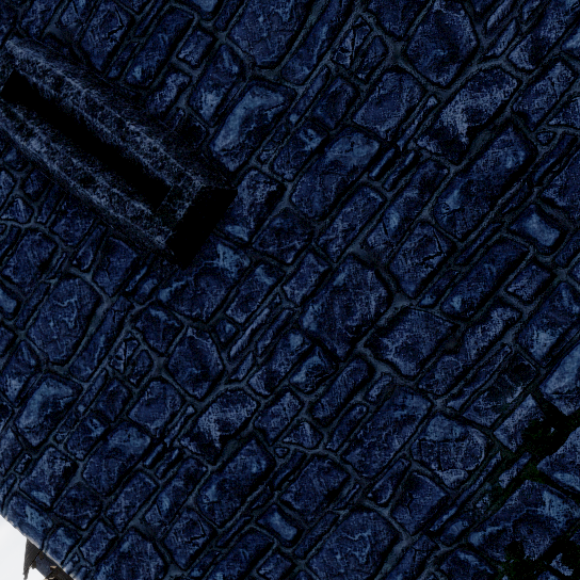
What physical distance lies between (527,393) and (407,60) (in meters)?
2.99

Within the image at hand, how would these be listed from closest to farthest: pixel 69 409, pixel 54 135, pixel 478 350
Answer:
1. pixel 478 350
2. pixel 54 135
3. pixel 69 409

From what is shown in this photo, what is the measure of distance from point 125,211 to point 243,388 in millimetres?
1935

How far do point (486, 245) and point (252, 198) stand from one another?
2063 millimetres

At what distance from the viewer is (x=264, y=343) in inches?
125

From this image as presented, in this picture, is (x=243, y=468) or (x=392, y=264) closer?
(x=392, y=264)

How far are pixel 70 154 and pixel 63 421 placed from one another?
8.67 feet

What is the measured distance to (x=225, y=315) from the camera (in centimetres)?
321

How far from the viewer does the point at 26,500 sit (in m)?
3.62

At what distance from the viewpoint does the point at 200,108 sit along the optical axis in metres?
3.13

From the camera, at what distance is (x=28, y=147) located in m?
3.12

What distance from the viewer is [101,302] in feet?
11.1

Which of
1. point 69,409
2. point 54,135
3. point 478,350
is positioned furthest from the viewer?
point 69,409

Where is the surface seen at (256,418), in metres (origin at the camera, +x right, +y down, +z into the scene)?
(-0.32, 1.22, 3.23)

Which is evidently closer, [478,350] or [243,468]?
[478,350]

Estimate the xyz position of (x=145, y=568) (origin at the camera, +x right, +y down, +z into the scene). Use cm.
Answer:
(-148, 286, 348)

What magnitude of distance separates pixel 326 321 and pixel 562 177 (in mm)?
2239

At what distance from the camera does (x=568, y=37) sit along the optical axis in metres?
2.71

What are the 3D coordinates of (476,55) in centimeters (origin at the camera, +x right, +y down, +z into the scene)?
(152, -191, 280)

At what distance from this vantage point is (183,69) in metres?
3.13

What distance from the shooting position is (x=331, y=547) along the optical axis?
10.5 ft

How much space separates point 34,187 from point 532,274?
4.67m

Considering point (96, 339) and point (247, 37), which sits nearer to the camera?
point (247, 37)
